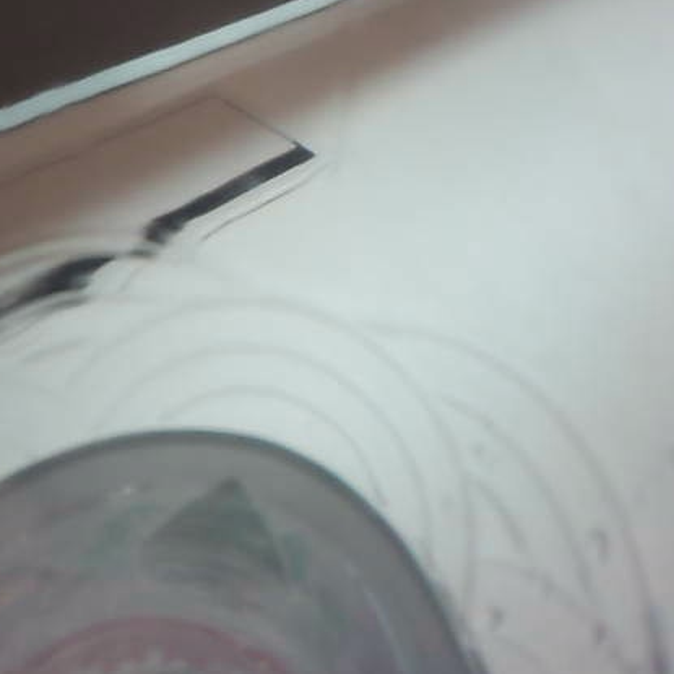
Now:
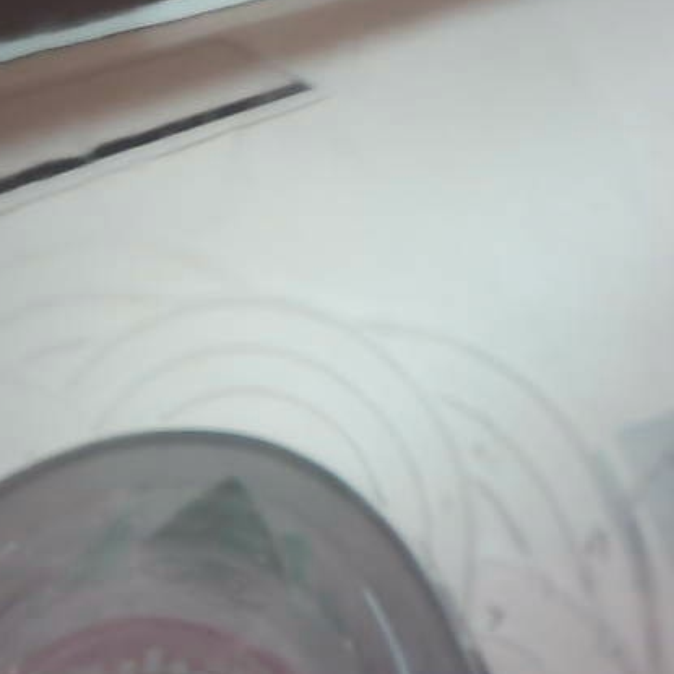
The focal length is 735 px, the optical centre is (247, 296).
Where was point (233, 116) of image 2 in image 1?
[225, 199]
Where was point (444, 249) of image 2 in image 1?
[471, 376]
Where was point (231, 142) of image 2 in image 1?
[224, 236]
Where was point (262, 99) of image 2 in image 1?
[257, 174]
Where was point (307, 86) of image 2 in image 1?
[307, 152]
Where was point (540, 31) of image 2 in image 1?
[563, 54]
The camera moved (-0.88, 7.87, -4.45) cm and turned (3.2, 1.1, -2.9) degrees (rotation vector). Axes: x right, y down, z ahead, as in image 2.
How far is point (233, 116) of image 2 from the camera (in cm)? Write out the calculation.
Same point in image 1: (225, 199)
Lens distortion: small
Without the rotation = (225, 199) rotated by (-3.2, -1.1, 2.9) degrees = (215, 239)
Disparity in y = 239 − 116 = 123 px
Pixels from centre = 239 − 296 = -57 px
Depth = (focal length × move down − pixels from centre × move ahead) ÷ disparity = (735 × 7.87 − (-57) × (-4.45)) ÷ 123 = (5784.45 − 253.65) ÷ 123 = 5530.8 ÷ 123 = 45.0 cm
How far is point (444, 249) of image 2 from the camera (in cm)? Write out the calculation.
Same point in image 1: (471, 376)
Lens distortion: small
Without the rotation = (471, 376) rotated by (-3.2, -1.1, 2.9) degrees = (452, 428)
Disparity in y = 428 − 249 = 179 px
Pixels from centre = 428 − 296 = 132 px
Depth = (focal length × move down − pixels from centre × move ahead) ÷ disparity = (735 × 7.87 − 132 × (-4.45)) ÷ 179 = (5784.45 − (-587.4)) ÷ 179 = 6371.85 ÷ 179 = 35.6 cm
